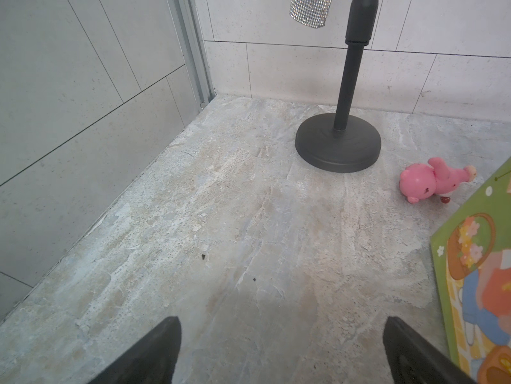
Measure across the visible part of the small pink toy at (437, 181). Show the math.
Real span ≈ 3.5 cm
Edge pixels: (437, 157), (438, 195)
Span in the image = sqrt((438 - 437)^2 + (195 - 157)^2) = 38 px
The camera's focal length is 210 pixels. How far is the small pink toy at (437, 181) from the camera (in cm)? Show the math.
Depth = focal length * real span / span in the image = 210 * 3.5 / 38 = 19.3 cm
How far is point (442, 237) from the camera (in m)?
0.17
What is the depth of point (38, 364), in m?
0.14
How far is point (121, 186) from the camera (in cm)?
29.4
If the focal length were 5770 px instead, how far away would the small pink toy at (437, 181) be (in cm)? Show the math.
Depth = focal length * real span / span in the image = 5770 * 3.5 / 38 = 531.4 cm
